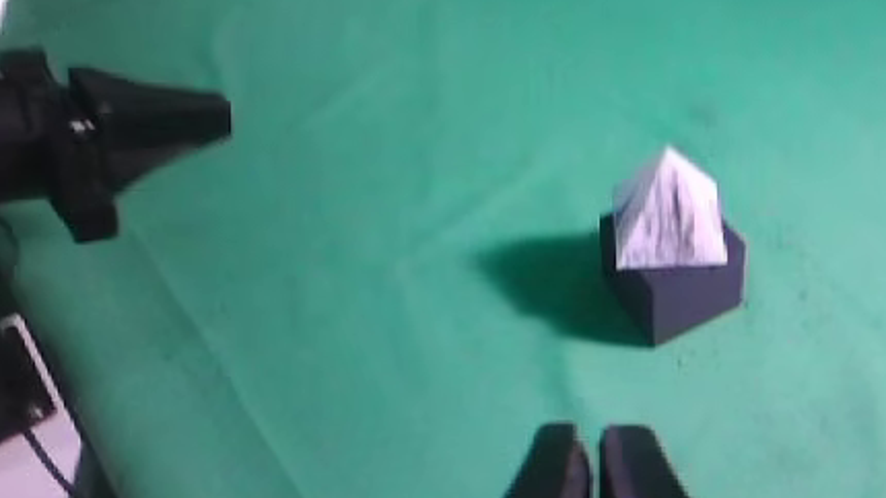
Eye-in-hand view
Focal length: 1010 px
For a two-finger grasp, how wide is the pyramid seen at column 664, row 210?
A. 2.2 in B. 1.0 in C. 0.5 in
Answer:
A
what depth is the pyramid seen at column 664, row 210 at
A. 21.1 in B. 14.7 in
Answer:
A
